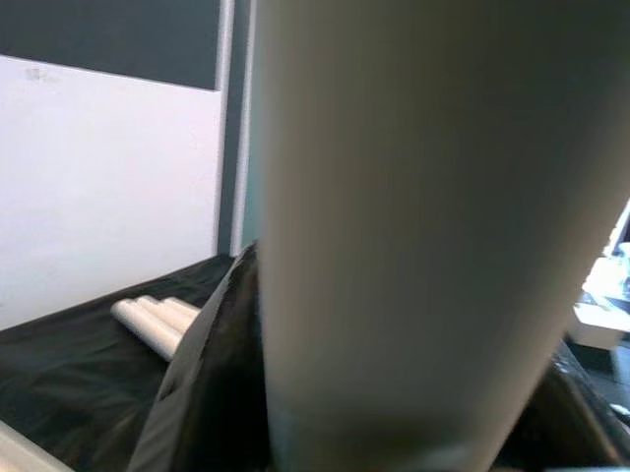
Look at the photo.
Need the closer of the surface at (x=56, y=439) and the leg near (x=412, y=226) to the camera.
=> the leg near (x=412, y=226)
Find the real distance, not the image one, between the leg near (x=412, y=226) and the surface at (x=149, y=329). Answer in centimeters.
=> ~57.1 cm
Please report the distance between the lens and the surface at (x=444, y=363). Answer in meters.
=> ~0.056 m
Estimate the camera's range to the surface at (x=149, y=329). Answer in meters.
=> ~0.545 m
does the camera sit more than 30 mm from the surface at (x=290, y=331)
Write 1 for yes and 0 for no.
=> 1
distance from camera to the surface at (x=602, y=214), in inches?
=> ~1.9 in
